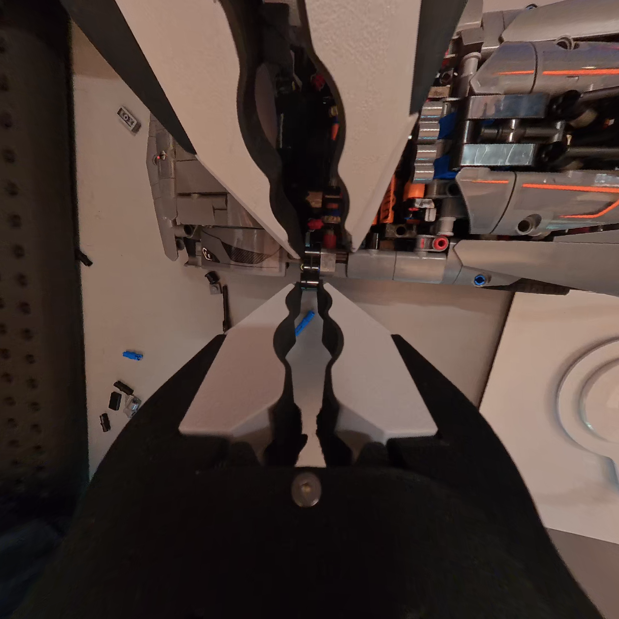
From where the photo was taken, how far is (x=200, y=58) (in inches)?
2.62

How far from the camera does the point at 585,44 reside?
9.5 centimetres

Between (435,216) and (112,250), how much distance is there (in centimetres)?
23.2

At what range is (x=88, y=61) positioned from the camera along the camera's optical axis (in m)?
0.181

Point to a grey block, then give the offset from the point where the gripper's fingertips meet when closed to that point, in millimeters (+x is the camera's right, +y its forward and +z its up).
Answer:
(328, 261), offset (9, -15, 11)

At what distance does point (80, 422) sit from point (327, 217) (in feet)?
0.923

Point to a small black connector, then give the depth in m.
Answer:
(309, 273), 0.139 m

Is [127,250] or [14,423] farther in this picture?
[14,423]

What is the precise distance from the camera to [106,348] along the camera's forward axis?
223mm

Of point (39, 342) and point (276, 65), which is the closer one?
point (276, 65)

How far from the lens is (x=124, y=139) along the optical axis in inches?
7.40

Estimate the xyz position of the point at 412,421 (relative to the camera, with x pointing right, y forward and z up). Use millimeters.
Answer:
(26, 66, -28)

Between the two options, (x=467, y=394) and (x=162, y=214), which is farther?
(x=467, y=394)

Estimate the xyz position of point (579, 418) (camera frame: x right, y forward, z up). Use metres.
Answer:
(0.183, 0.176, -0.074)

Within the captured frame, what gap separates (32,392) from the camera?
0.217 meters

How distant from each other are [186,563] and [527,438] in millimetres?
236

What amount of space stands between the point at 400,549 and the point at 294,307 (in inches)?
3.53

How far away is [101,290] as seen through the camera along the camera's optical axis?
0.702 ft

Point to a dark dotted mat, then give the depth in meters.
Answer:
(34, 267), 0.194 meters

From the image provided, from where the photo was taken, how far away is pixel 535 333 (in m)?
0.173
